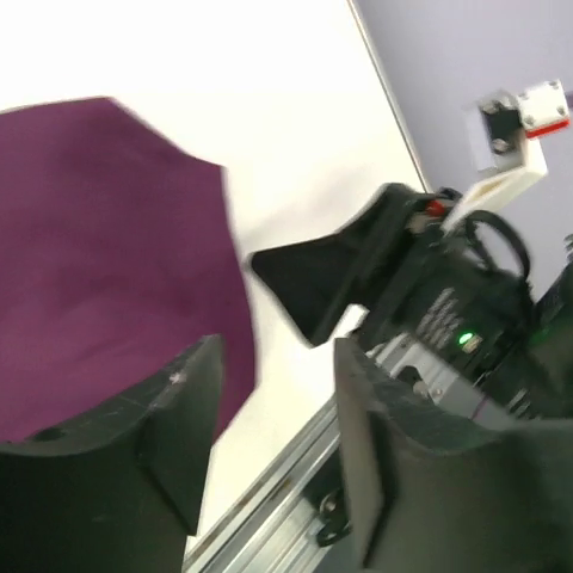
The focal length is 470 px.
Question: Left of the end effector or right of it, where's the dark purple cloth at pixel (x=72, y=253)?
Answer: left

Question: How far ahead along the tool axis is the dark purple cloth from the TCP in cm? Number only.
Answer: 14.1

